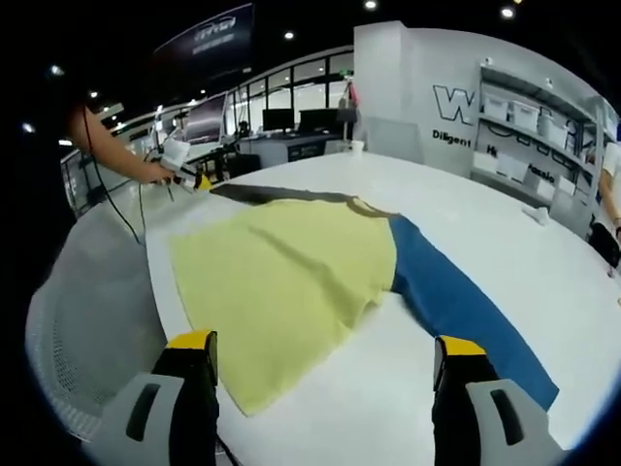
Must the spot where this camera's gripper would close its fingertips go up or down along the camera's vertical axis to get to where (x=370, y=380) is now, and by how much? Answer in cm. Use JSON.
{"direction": "down", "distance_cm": 7.1}

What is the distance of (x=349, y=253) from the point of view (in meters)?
0.31

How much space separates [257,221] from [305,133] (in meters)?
2.44

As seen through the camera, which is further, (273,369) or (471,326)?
(471,326)

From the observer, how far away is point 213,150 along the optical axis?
0.67 m

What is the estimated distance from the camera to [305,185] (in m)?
0.59

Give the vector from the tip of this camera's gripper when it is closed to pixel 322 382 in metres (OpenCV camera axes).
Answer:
(-0.010, 0.071, 0.030)

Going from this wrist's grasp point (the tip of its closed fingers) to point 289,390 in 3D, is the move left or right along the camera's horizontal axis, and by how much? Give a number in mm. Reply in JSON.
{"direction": "left", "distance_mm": 40}

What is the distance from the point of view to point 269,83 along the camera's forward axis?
12.980 ft

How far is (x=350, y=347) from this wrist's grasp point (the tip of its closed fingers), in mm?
81

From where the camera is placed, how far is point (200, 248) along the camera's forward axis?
1.088ft

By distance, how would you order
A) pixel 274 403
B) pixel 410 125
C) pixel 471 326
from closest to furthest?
pixel 274 403 < pixel 471 326 < pixel 410 125

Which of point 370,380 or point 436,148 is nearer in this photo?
point 370,380

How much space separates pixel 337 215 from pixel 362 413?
1.168 feet

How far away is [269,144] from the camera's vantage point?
7.471 ft

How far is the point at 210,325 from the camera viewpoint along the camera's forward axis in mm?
201

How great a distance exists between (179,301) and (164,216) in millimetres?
381

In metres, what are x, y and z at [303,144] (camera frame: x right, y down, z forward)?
(-0.218, -1.190, 2.261)

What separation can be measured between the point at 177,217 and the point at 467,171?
2.75 metres

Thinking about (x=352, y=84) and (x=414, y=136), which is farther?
(x=352, y=84)

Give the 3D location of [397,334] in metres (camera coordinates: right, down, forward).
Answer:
(0.082, 0.099, 0.197)

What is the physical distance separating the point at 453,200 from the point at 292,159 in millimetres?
2084

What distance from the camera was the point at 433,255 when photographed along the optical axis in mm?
303

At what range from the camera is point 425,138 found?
7.035ft

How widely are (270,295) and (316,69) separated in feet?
14.95

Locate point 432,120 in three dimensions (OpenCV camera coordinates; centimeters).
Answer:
(138.9, -153.8, 197.1)

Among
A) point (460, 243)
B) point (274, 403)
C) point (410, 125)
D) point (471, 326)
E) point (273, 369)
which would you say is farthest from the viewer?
point (410, 125)
